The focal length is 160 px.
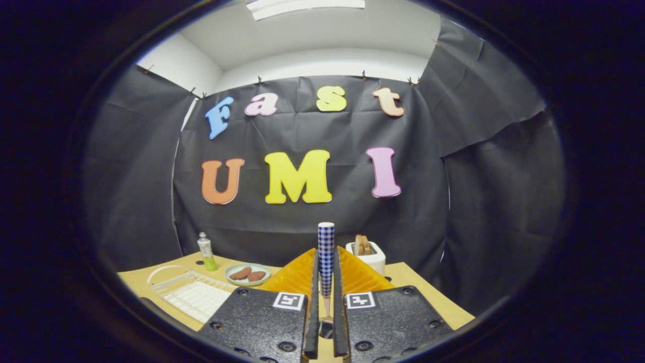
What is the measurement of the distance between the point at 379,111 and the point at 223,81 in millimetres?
1512

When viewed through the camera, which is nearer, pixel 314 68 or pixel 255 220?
pixel 255 220

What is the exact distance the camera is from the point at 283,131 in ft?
2.849

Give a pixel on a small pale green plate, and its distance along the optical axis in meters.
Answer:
(247,274), 0.531 meters

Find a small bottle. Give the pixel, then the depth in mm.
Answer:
(206, 251), 508 mm

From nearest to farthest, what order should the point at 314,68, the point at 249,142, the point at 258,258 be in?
the point at 258,258, the point at 249,142, the point at 314,68

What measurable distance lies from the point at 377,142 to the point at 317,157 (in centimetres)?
35.3

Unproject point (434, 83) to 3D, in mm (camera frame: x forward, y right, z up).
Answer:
(675, 720, 789)

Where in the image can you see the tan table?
[428,297]

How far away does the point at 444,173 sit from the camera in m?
0.799

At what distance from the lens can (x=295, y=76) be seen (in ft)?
3.198

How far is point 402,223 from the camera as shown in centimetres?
79.6

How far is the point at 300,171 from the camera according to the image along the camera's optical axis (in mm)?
837

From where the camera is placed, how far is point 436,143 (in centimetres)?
83.2

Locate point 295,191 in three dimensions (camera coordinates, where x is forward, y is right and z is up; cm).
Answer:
(82.4, -16.2, -3.3)

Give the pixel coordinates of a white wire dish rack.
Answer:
[191, 295]

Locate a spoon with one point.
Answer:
(326,242)

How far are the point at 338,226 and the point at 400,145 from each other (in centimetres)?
61.7

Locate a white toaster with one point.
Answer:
(370, 257)

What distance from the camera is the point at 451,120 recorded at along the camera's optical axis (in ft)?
2.113

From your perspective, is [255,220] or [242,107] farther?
[242,107]

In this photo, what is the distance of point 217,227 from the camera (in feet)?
2.550

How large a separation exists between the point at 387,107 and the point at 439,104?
1.222ft
